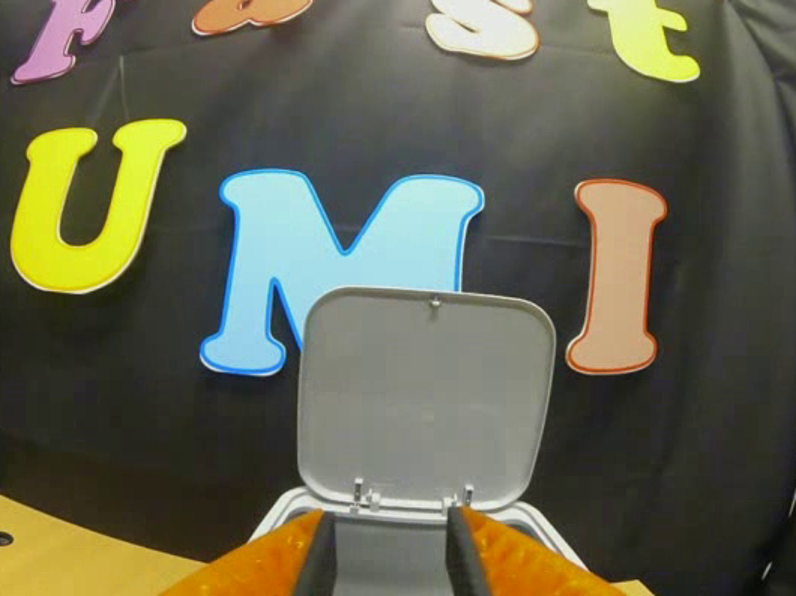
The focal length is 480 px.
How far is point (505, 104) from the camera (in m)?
0.61
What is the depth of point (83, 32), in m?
0.60
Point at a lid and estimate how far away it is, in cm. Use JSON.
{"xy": [422, 361], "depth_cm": 35.6}
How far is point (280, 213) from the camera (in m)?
0.58
